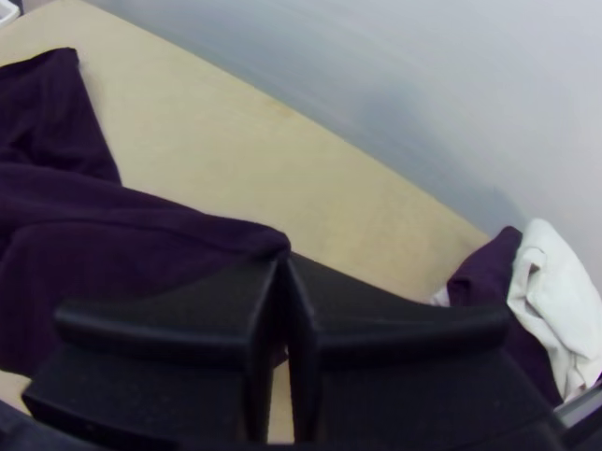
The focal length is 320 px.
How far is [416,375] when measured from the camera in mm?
41

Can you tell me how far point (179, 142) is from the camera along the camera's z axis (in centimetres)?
33.2

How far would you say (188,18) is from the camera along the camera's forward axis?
1.672 ft

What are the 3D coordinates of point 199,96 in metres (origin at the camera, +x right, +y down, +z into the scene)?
(-0.132, -0.165, 0.378)

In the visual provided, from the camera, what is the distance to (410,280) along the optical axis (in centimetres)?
33.1

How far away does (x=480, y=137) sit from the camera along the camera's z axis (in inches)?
17.02

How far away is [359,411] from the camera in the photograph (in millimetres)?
35

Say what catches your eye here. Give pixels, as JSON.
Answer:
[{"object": "t-shirt", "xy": [61, 233]}]

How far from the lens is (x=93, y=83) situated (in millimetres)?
334

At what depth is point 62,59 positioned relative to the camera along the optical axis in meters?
0.301

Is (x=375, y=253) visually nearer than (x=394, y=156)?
Yes

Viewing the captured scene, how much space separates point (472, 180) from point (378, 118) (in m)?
0.196

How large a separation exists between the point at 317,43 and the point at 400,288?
0.384 m

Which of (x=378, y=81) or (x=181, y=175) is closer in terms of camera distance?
(x=181, y=175)

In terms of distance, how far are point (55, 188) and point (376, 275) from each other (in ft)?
1.051

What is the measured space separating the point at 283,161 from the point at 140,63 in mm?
262

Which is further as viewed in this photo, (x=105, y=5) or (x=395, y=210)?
(x=105, y=5)

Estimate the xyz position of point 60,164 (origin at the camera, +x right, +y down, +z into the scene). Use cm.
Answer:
(-23.7, -5.1, 24.8)
